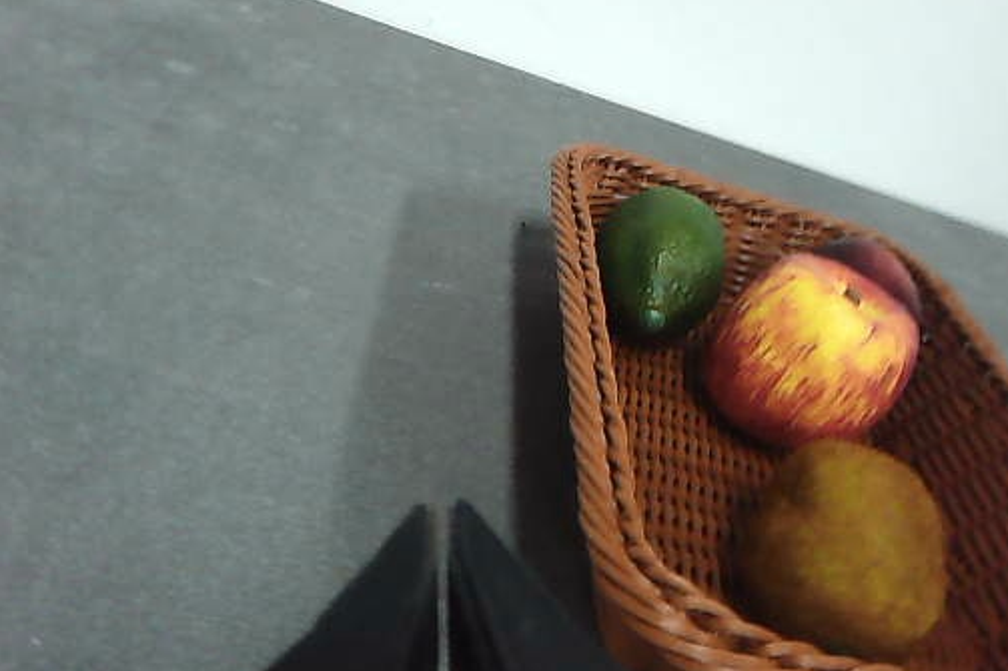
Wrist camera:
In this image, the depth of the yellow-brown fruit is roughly 10.1 in.
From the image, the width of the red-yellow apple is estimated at 2.6 in.
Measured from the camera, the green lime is 14.5 in away.
